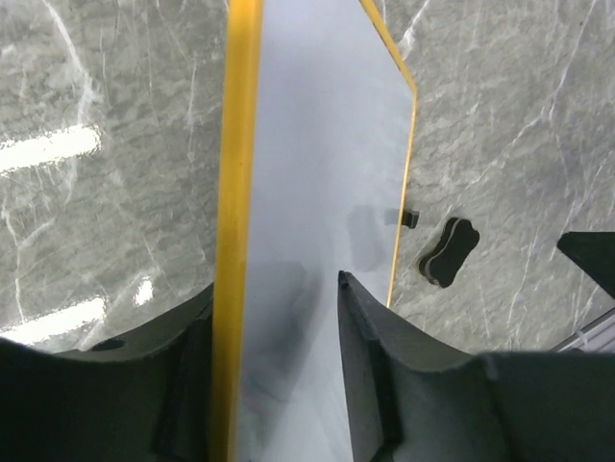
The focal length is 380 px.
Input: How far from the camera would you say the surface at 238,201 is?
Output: 9.6 cm
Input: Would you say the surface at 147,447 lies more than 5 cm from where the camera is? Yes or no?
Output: yes
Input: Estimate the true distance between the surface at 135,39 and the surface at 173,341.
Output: 24.6 cm
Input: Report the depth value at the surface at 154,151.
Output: 27.0 cm
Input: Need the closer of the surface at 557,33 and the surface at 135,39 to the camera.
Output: the surface at 135,39
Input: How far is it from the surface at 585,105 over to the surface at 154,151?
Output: 49.4 cm
